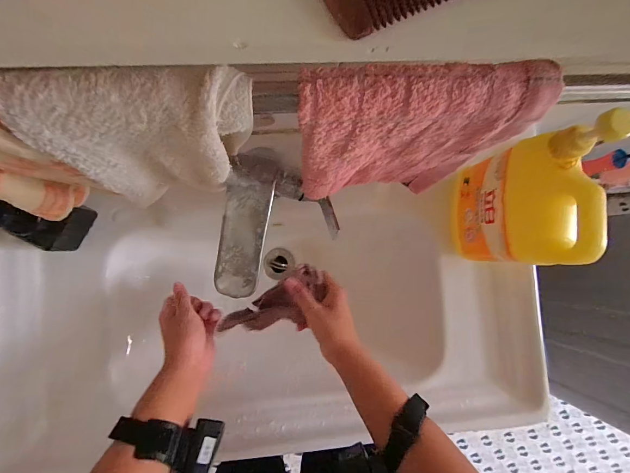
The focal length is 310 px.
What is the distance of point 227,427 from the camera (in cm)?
45.8

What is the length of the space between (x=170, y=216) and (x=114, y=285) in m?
0.138

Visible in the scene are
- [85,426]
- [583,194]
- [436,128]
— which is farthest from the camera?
[85,426]

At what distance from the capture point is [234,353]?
0.543 metres

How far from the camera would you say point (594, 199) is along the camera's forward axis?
299 mm

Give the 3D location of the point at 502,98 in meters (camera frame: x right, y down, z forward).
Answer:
(0.120, -0.088, 0.202)

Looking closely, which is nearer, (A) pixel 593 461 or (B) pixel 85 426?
(B) pixel 85 426

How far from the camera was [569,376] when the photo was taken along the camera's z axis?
103.5 cm

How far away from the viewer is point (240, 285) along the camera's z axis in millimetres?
274

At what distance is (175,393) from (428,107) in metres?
0.392

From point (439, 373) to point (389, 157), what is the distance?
0.391 meters

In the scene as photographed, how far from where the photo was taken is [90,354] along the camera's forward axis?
47.4 centimetres

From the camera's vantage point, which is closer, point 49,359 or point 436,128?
point 436,128

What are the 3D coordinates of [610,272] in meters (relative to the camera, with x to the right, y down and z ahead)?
(0.864, 0.105, 0.920)

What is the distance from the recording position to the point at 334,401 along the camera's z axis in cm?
48.0

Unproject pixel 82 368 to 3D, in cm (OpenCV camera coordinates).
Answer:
(-34.8, 19.8, 46.9)

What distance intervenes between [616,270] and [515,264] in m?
0.684

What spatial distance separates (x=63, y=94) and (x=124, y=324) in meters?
0.421

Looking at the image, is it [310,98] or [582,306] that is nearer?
[310,98]

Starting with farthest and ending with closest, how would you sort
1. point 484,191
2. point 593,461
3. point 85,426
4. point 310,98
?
point 593,461 → point 85,426 → point 484,191 → point 310,98

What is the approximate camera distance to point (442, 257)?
520 millimetres

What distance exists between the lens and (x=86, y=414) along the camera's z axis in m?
0.461

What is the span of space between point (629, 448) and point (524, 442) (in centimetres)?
37.2
